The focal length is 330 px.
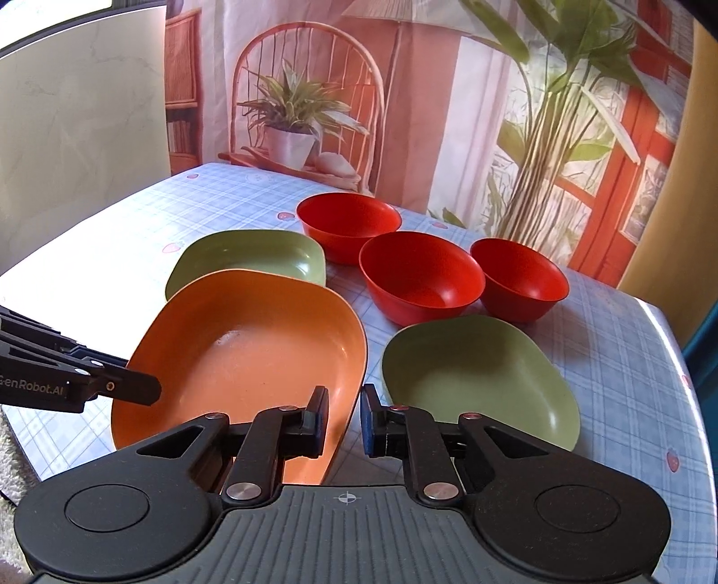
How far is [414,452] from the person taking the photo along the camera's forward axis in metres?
0.07

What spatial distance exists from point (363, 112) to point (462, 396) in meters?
0.54

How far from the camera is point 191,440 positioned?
0.251ft

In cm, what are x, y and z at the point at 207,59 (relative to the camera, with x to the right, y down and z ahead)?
(-36.2, -66.5, 63.2)

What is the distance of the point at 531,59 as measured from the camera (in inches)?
13.74

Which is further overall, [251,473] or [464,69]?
[464,69]

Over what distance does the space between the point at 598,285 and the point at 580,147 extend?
0.22 metres

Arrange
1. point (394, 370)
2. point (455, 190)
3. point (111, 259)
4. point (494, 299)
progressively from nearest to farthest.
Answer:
point (394, 370)
point (494, 299)
point (111, 259)
point (455, 190)

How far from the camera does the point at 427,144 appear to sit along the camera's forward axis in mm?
535

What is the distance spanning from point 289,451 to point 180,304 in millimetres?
135

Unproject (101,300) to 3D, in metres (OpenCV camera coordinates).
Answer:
(-0.272, -0.015, 0.302)

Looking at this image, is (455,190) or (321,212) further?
(455,190)

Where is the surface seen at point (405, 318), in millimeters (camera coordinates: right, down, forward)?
(50, 3, 278)

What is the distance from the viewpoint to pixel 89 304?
299mm

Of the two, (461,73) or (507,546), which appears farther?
(461,73)

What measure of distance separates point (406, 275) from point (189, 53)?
888mm

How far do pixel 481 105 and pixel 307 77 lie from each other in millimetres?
350

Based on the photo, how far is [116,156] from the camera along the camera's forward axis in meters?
0.88

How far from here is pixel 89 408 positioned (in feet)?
0.68

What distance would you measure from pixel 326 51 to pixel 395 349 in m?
0.59

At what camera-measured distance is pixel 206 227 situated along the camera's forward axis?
1.379 feet

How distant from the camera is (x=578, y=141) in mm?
382

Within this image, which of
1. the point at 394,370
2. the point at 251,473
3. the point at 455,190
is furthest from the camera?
the point at 455,190
